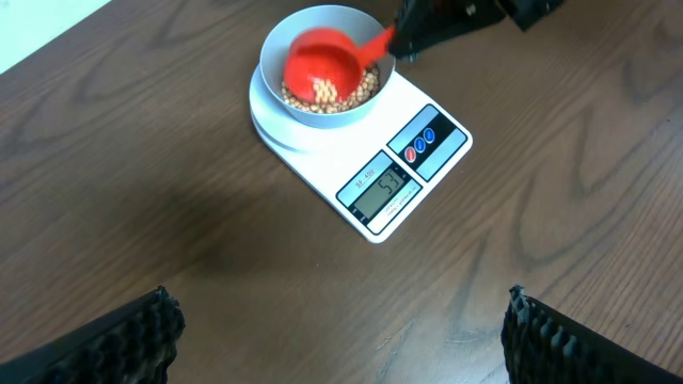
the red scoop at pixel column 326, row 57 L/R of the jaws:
Left
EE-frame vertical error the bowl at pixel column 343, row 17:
Up by 7.7 centimeters
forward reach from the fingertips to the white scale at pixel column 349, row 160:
24.7 centimeters
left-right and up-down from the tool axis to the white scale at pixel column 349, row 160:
Right by 0.6 centimeters and down by 4.9 centimeters
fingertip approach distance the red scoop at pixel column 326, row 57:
22.8 centimeters
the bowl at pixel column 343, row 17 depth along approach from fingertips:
29.9 centimeters
